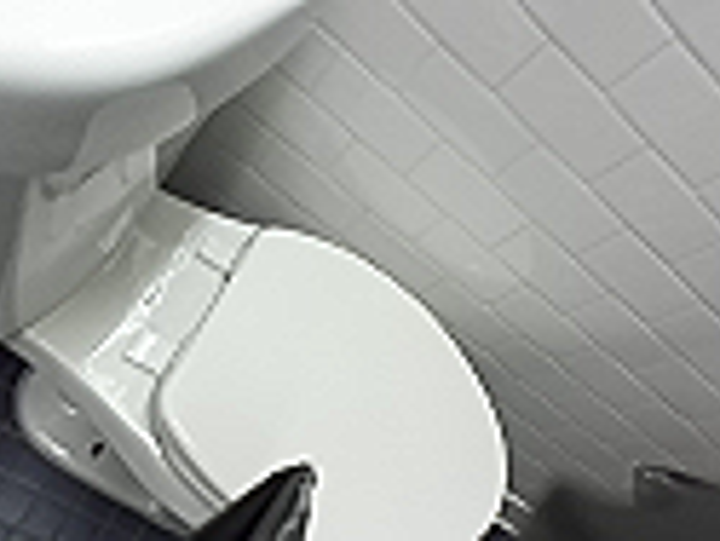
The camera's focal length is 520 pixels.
depth of the glossy oval lid @ (325, 388):
0.59 m
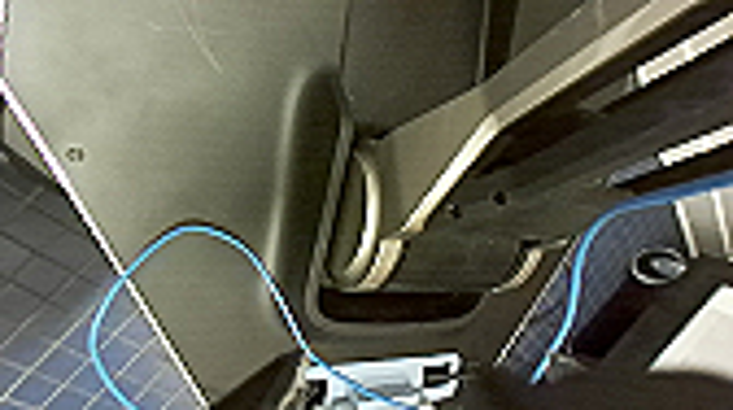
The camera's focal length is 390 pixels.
depth of the point at (41, 58):
0.25 m
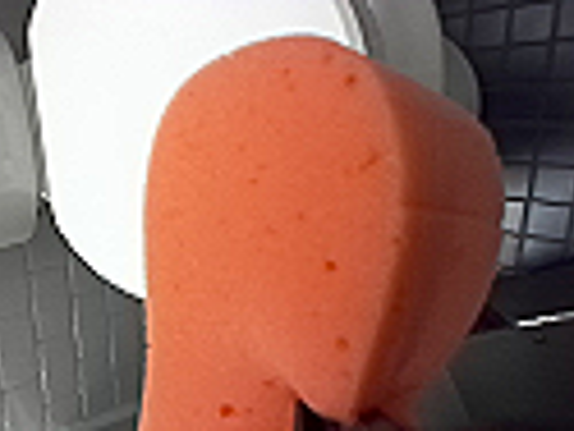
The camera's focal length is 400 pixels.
depth of the point at (461, 364):
0.40 m
